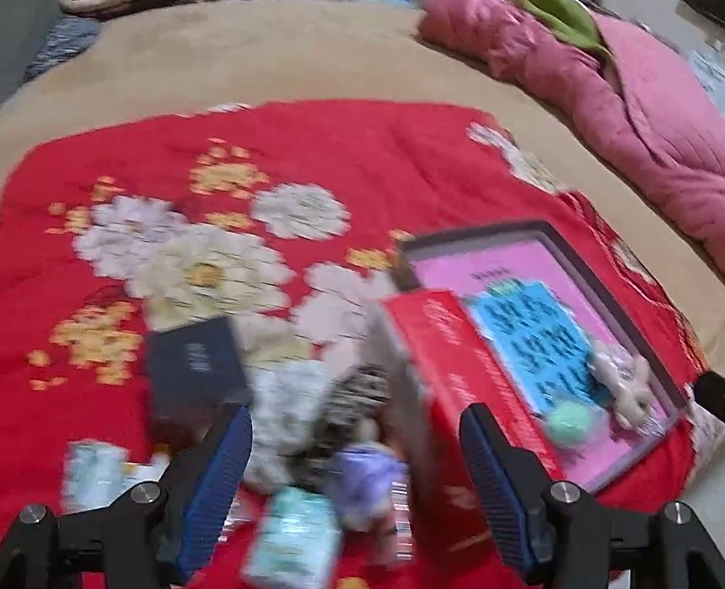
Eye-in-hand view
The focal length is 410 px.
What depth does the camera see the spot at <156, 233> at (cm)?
roughly 43.6 cm

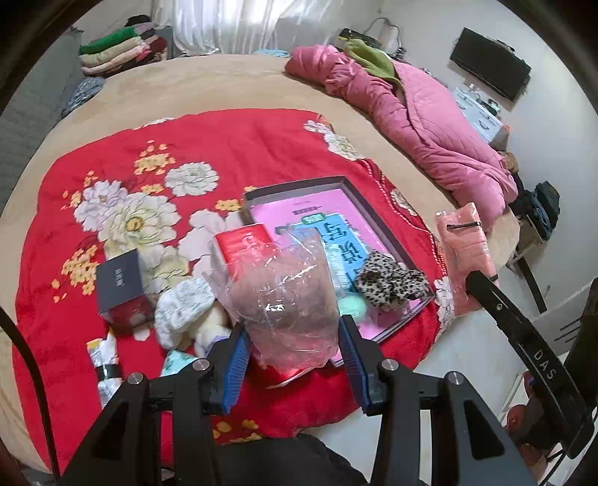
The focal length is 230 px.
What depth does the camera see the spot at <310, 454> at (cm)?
roughly 23.7 cm

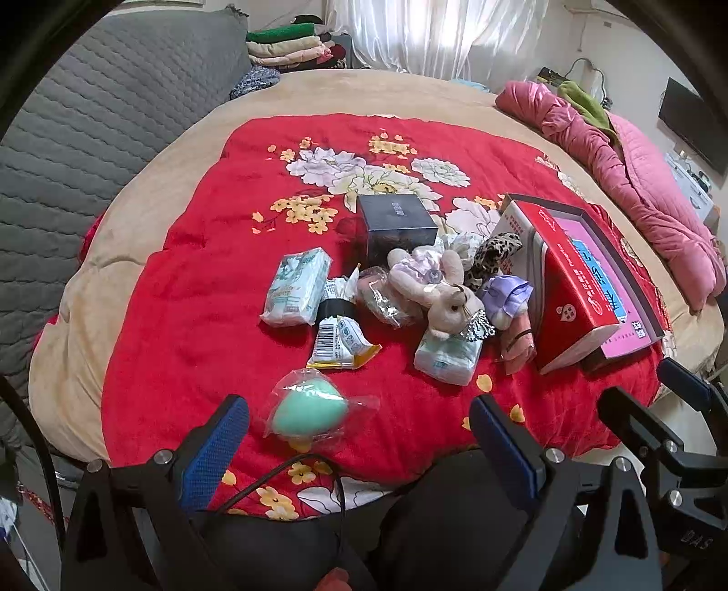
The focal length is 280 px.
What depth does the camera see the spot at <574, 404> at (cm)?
roughly 23.3 cm

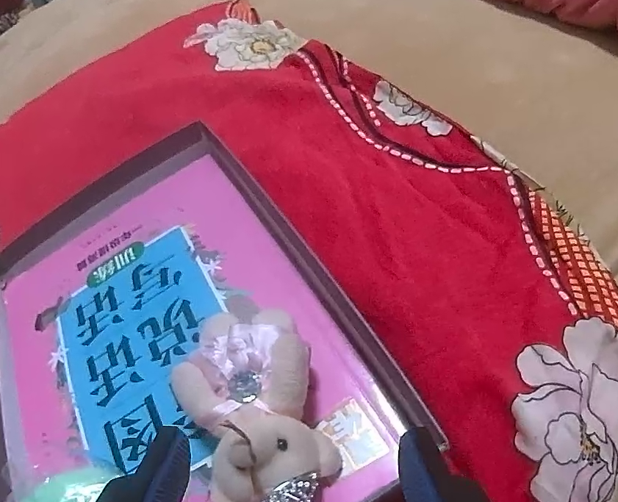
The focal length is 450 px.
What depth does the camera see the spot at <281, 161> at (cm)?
roughly 32.5 cm

